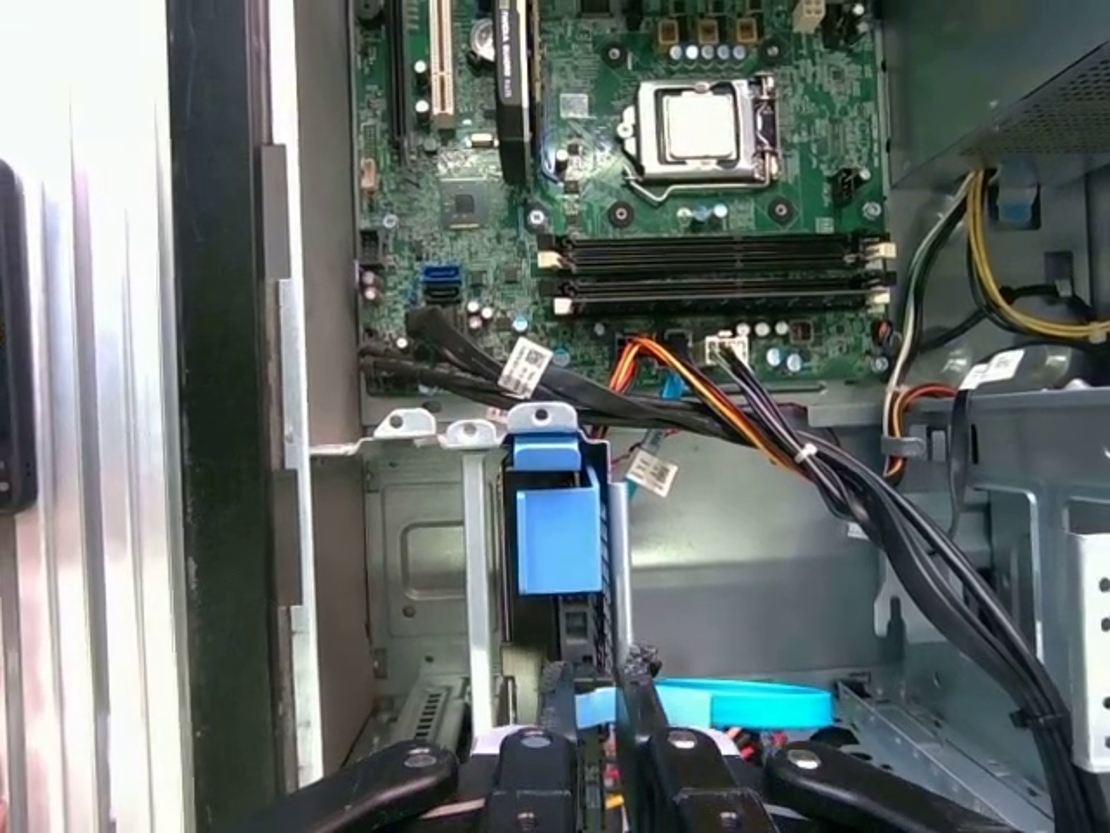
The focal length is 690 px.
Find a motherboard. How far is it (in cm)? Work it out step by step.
Position in the image: (587, 174)
Endpoints: (358, 191), (883, 191)
Span in pixels = 883 − 358 = 525 px
True span ≈ 24.4 cm
Distance = focal length × true span / span in pixels = 690 × 24.4 / 525 = 32.1 cm
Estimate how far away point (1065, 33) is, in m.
0.220
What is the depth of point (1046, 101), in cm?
24.4
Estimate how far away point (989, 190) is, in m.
0.331
